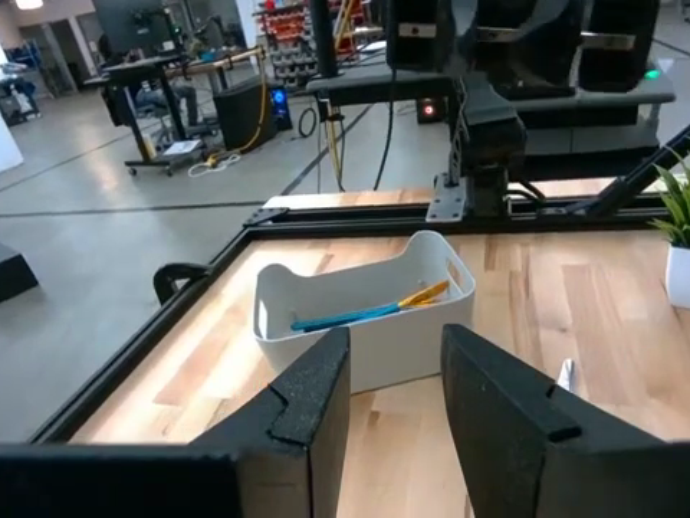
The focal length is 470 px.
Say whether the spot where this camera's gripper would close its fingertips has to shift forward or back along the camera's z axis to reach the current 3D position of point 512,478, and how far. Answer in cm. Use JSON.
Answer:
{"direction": "back", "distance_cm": 4.0}

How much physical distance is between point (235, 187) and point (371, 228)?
3668mm

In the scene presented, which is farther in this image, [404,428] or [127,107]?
[127,107]

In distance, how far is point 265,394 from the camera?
0.072 meters

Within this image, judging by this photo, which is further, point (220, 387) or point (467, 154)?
point (467, 154)

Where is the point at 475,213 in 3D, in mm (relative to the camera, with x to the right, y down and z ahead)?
(179, -62, 636)

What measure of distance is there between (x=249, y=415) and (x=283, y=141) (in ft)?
17.956

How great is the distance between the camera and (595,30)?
318 mm

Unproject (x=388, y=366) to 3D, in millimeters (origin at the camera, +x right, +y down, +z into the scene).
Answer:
(38, 94, 406)

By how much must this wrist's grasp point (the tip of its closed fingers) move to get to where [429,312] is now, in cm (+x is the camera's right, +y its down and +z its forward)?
(5.7, 2.4, 27.3)

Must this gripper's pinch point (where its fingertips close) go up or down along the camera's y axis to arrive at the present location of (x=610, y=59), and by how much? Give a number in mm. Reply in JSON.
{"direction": "up", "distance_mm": 159}

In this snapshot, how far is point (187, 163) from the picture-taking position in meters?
5.079

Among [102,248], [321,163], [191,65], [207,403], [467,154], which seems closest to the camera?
[207,403]

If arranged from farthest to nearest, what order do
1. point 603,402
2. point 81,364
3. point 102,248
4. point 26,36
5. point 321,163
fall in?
1. point 26,36
2. point 321,163
3. point 102,248
4. point 81,364
5. point 603,402

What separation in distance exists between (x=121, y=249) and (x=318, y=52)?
8.877ft

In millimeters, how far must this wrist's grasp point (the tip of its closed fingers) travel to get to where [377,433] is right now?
295

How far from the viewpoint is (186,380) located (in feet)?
1.581

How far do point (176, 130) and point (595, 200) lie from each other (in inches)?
206.83

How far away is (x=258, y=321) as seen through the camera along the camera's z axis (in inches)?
16.54

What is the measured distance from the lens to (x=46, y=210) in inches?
175.21

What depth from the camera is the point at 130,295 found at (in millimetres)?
2771

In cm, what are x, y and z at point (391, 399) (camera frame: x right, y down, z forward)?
(4.1, 12.4, 40.8)

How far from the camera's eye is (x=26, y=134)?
627.2 centimetres

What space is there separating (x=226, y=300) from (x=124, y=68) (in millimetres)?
4325

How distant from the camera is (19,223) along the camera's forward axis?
4.263m

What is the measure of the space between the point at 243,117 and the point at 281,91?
70.5 centimetres

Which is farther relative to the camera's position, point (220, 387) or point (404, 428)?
point (220, 387)
